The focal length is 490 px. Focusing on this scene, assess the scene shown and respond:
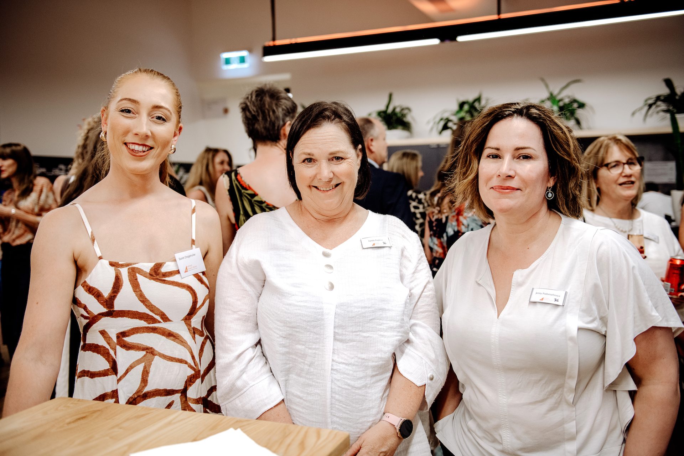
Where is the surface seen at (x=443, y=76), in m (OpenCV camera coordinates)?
(1.58, -2.35, 7.58)

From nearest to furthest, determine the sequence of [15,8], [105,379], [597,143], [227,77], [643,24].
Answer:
[105,379], [597,143], [15,8], [643,24], [227,77]

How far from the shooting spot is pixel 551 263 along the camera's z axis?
5.28 feet

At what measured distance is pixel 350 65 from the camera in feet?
26.3

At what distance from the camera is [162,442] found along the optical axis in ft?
3.37

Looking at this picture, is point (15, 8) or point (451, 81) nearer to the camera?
point (15, 8)

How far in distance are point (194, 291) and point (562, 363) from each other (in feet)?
3.95

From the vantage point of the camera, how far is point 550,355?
4.95 ft

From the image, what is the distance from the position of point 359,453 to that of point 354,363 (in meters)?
0.27

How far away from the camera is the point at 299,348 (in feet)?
5.24

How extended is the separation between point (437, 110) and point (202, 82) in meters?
4.18

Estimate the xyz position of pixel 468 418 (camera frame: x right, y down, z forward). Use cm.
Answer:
(45, 67, 173)

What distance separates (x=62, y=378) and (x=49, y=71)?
4.73 meters

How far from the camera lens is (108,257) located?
155 cm

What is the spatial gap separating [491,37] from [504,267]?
5.37m

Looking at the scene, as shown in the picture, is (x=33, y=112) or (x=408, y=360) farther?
(x=33, y=112)

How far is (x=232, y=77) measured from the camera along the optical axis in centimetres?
850

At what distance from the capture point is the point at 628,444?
60.4 inches

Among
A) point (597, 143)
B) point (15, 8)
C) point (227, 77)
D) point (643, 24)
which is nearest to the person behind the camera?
point (597, 143)

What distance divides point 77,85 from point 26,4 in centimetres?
100

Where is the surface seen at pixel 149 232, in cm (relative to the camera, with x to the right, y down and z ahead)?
(-65, 2, 164)

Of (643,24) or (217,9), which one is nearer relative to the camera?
(643,24)

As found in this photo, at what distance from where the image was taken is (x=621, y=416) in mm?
1574
